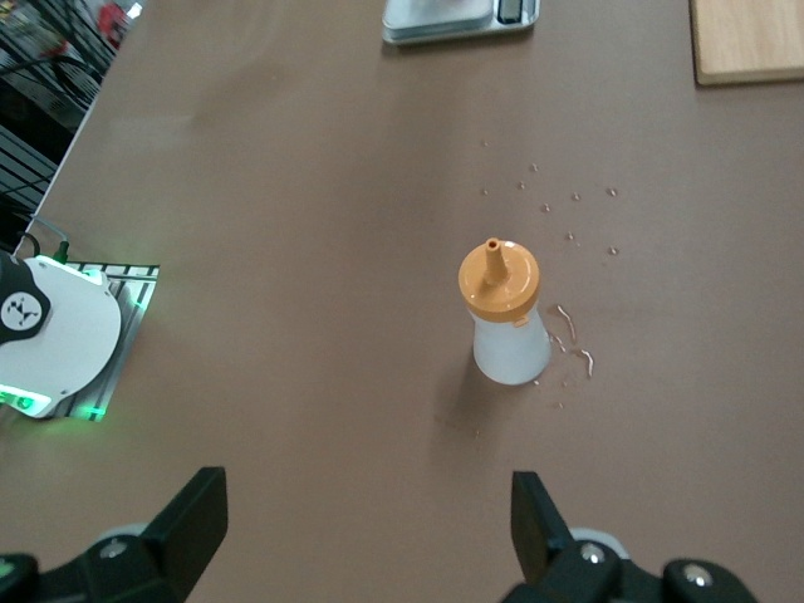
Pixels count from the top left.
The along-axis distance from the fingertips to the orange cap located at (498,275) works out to 15 cm.
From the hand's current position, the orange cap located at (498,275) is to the right.
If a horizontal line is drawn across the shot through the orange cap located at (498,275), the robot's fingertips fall below it.
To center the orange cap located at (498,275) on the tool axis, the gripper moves 7 cm right and 6 cm up.
